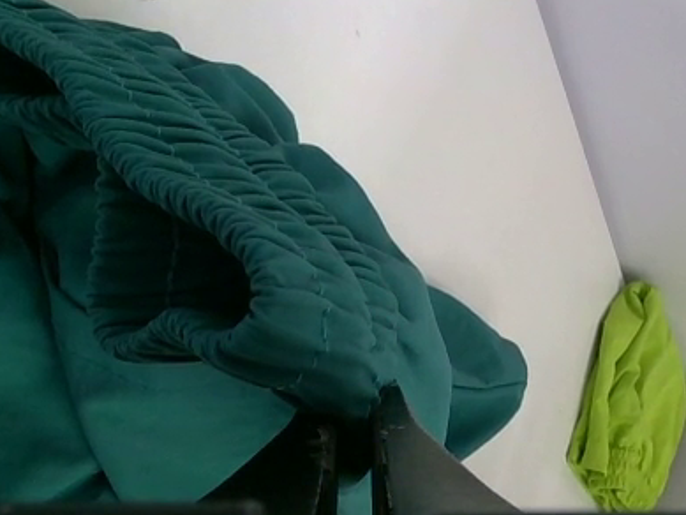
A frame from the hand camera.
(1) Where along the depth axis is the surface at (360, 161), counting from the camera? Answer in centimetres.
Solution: 43.5 centimetres.
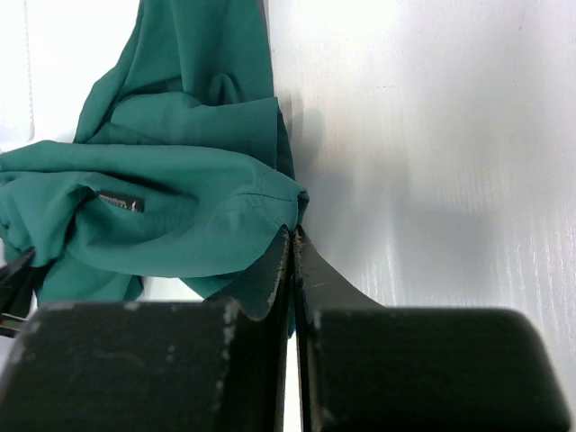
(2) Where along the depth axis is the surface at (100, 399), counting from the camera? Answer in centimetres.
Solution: 3.2 centimetres.
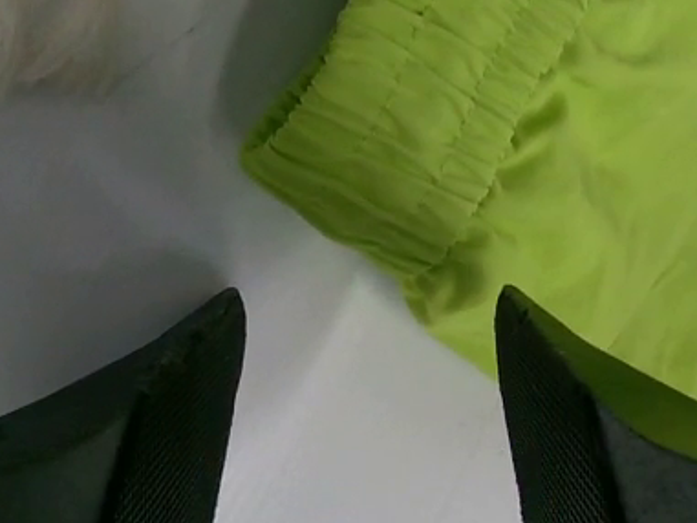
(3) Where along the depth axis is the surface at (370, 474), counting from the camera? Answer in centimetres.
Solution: 19.4 centimetres.
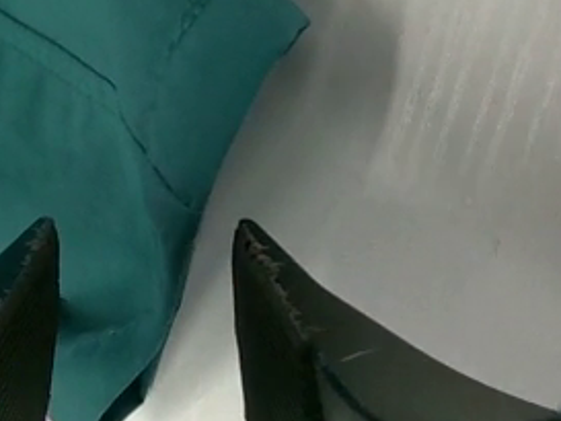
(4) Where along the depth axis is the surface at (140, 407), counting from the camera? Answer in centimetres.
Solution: 20.7 centimetres.
